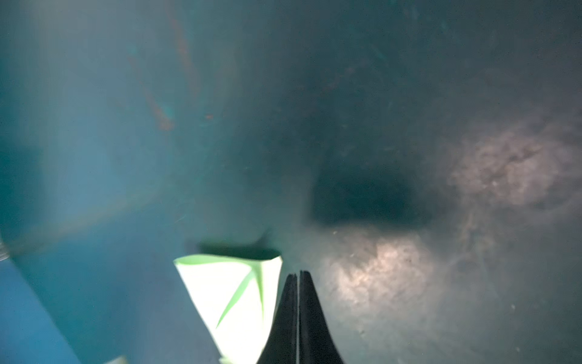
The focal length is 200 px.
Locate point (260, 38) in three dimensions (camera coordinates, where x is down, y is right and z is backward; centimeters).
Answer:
(-5.9, -1.5, -9.7)

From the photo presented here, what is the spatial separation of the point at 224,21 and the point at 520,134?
0.131m

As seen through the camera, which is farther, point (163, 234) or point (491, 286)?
point (163, 234)

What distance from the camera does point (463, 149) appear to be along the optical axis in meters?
0.076

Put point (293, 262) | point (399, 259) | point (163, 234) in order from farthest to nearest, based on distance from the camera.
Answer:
1. point (163, 234)
2. point (293, 262)
3. point (399, 259)

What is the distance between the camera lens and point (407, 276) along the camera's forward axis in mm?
98

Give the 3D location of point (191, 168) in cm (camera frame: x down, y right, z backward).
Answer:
(-0.1, -7.2, -14.5)

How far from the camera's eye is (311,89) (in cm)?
9.4

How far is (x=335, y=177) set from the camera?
100 millimetres

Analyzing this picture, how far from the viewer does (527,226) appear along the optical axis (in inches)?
2.89

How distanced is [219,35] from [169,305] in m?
0.251

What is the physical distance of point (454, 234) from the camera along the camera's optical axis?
8.4 centimetres

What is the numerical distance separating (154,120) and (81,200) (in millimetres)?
202

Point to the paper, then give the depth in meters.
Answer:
(232, 293), 0.160 meters

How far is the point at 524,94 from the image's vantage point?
0.213ft

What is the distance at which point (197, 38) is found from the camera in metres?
0.113

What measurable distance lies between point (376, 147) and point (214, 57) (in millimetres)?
96

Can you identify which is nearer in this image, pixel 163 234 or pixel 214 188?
pixel 214 188
